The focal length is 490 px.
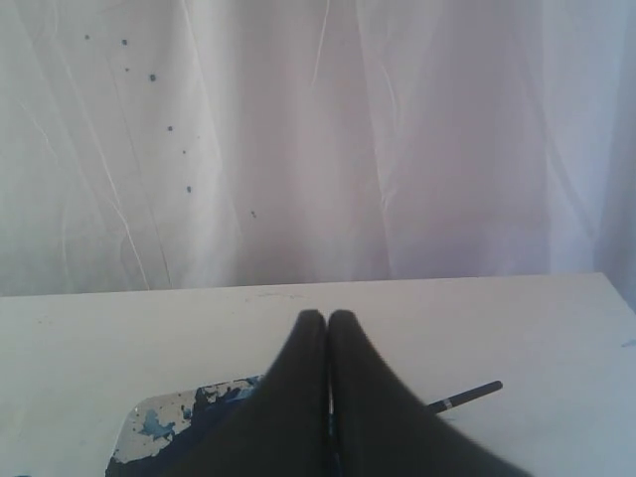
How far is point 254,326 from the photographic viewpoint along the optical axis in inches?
26.99

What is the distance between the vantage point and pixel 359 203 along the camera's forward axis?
30.64 inches

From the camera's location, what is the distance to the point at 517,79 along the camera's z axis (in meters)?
0.663

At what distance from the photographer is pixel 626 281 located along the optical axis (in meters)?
0.755

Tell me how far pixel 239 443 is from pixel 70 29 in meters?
0.841

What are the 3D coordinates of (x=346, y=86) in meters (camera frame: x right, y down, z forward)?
(0.042, -0.188, 0.706)

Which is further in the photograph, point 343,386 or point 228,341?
point 228,341

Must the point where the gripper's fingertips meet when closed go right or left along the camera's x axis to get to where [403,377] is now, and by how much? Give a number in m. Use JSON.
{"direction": "right", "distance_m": 0.097}

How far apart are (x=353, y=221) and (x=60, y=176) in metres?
0.521

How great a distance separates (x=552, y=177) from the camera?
713 millimetres

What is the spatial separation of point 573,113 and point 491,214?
17.9 cm

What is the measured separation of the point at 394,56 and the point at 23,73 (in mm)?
592

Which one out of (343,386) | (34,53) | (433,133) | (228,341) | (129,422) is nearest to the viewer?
(343,386)

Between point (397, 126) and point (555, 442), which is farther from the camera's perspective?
point (397, 126)

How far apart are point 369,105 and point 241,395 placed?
1.400 ft

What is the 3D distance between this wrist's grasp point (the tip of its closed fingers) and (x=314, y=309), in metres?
0.592

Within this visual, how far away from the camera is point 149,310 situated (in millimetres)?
762

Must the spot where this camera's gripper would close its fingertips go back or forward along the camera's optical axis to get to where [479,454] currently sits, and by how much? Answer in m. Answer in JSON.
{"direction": "back", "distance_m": 0.058}

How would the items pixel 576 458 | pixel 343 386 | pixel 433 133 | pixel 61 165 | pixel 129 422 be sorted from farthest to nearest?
pixel 61 165 > pixel 433 133 > pixel 129 422 > pixel 576 458 > pixel 343 386

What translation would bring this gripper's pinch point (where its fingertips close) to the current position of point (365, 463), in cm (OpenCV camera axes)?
(0.4, -0.4, -6.0)

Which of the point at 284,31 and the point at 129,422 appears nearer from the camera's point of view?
the point at 129,422

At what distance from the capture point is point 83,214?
0.894 metres

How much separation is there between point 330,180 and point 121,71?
36.7 centimetres

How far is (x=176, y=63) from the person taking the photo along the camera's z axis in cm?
74.9

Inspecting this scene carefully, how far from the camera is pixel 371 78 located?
69.5 cm

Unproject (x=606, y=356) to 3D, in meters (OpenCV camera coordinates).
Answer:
(0.320, 0.153, 0.547)

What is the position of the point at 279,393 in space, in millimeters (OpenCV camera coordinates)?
(-6, 29, 82)
